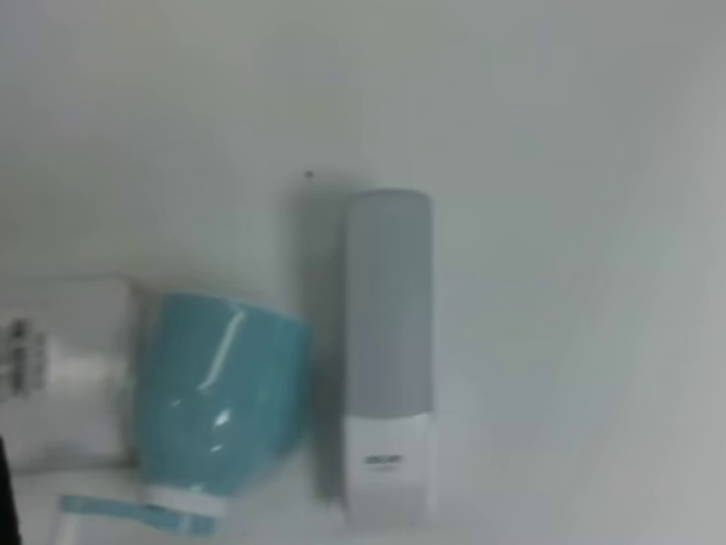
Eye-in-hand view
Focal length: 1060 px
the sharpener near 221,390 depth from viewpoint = 41 centimetres.
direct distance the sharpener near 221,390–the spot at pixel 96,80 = 20 centimetres.
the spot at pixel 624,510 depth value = 48 centimetres.
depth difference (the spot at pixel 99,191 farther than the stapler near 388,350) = 9 centimetres.
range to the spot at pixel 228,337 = 41 centimetres.
